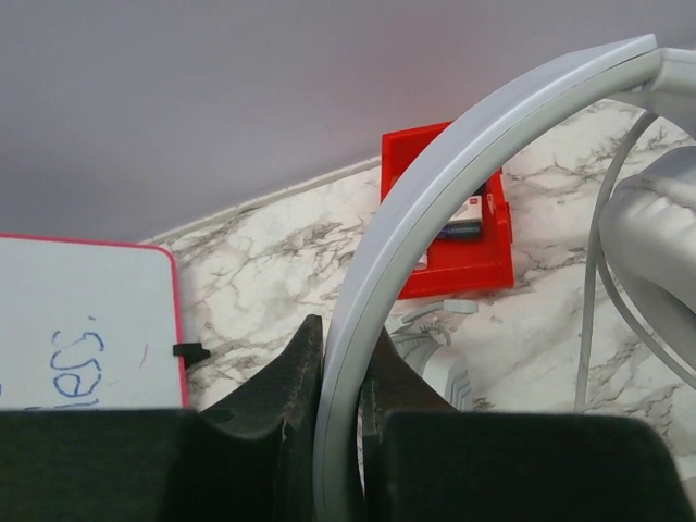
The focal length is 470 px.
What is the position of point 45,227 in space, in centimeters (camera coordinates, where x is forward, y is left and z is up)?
(65.7, 41.3, 4.5)

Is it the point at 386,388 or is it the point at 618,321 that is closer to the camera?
the point at 386,388

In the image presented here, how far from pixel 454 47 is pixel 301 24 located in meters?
0.165

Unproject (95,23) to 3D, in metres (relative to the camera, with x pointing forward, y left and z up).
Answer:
(0.442, 0.232, 0.219)

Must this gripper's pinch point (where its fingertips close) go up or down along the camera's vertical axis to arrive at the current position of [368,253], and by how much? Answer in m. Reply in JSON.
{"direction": "up", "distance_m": 0.022}

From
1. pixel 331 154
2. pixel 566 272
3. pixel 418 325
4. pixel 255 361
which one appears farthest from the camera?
pixel 331 154

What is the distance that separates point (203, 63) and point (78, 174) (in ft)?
0.751

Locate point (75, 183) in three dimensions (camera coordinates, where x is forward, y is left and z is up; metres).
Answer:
(0.601, 0.340, 0.097)

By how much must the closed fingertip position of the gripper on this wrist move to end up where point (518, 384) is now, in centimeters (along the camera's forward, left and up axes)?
(27.4, -15.6, -9.3)

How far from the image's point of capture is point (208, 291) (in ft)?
1.991

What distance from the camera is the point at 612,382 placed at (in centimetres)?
39.6

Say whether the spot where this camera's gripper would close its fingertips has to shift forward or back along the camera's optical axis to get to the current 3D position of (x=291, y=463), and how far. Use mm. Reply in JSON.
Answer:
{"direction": "back", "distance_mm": 79}

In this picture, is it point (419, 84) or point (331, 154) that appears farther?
point (331, 154)

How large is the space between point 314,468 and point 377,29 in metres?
0.475

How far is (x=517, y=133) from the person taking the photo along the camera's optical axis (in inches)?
3.21

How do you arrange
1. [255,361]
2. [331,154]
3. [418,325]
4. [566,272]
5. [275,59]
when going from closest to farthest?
[418,325], [566,272], [275,59], [255,361], [331,154]

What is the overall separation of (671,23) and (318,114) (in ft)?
1.358

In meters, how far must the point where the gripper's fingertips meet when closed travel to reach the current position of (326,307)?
0.386

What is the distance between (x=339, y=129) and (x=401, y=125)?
7.8cm

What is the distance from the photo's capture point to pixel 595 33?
0.511 metres

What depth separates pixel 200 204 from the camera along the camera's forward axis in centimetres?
66.3

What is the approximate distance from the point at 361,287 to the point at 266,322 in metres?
0.479

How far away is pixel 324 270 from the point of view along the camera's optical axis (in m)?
0.560

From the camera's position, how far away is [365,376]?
94 millimetres

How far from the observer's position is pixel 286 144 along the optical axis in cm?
59.3

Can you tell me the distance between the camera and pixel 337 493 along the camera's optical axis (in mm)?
96

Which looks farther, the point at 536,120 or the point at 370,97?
the point at 370,97
